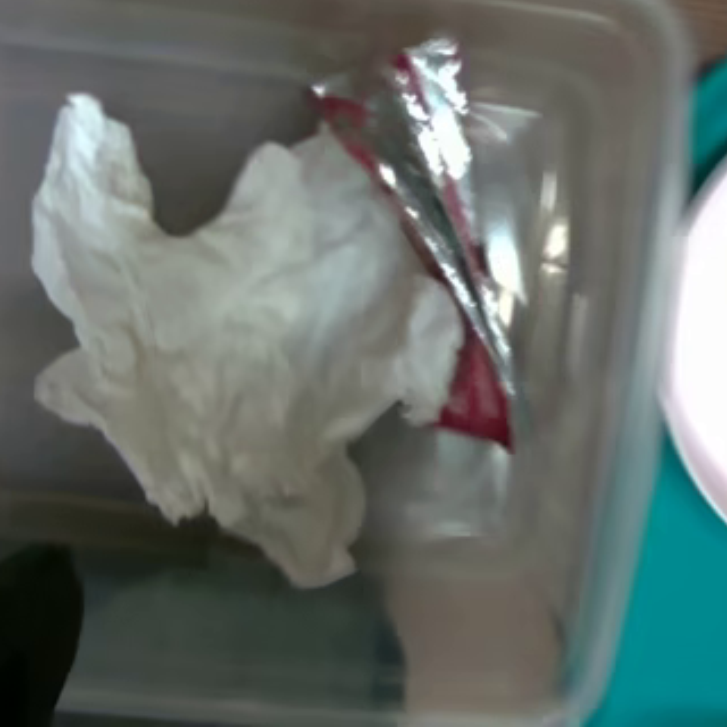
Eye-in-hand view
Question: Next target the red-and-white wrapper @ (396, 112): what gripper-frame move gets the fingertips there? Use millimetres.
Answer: left 10, up 35 and forward 135

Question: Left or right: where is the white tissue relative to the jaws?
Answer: left

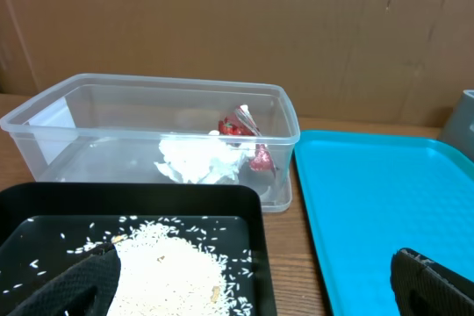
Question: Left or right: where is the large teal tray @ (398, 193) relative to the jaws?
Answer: right

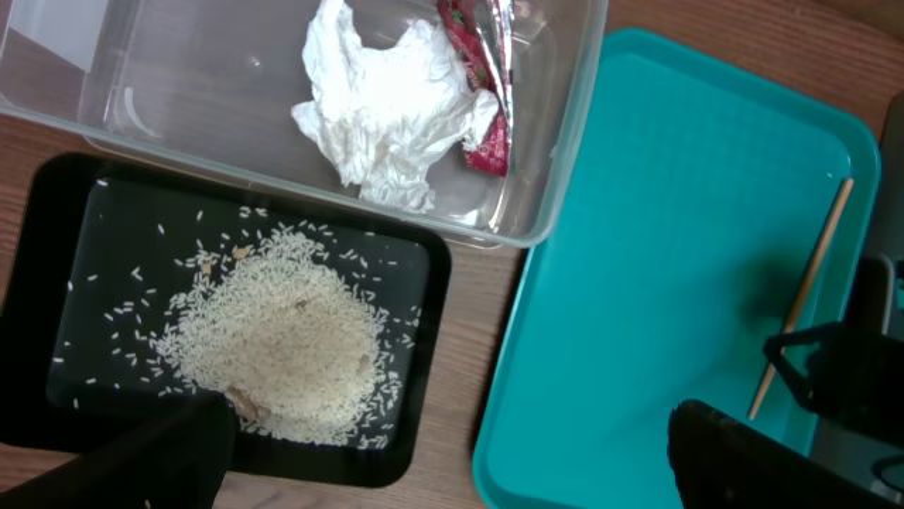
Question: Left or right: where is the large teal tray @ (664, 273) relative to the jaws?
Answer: right

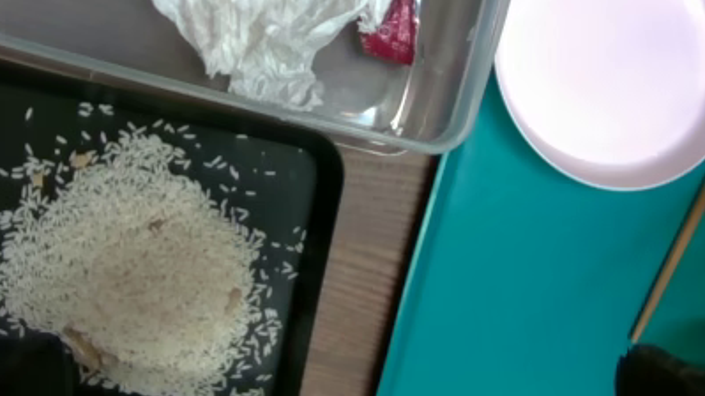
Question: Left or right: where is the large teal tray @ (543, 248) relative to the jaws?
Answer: right

